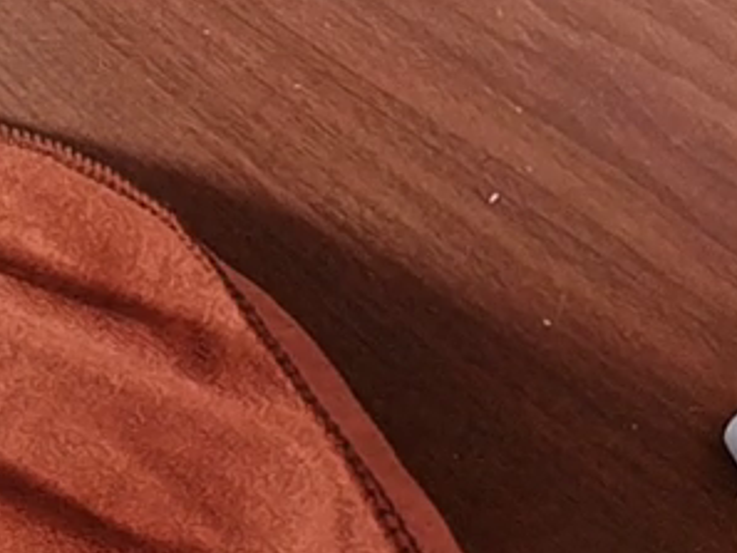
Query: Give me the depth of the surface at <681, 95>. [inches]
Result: About 9.2 in from the camera.
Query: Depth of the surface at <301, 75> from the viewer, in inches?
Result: 9.7 in, roughly.
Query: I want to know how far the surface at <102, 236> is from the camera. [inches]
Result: 9.0 in or so.
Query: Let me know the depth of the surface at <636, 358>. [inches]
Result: Around 8.5 in.
